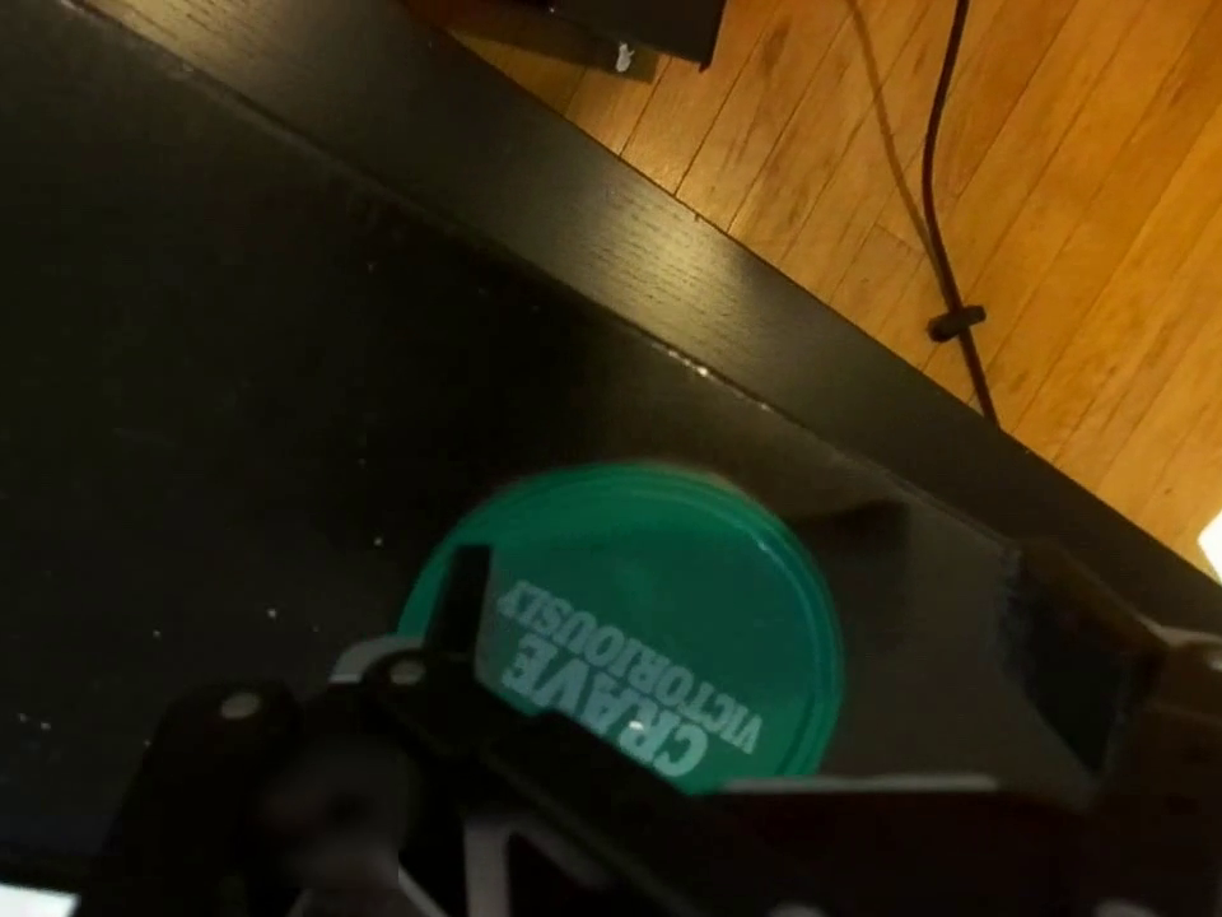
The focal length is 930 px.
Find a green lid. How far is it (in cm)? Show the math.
Pixel: (657, 622)
Endpoints: (465, 519), (840, 702)
Apparent span = √((840 − 465)² + (702 − 519)²) = 417 px
Real span ≈ 8.3 cm
Depth = focal length × real span ÷ apparent span = 930 × 8.3 ÷ 417 = 18.5 cm
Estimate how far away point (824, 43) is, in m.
0.867
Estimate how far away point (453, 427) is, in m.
0.169
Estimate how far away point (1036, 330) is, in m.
0.972
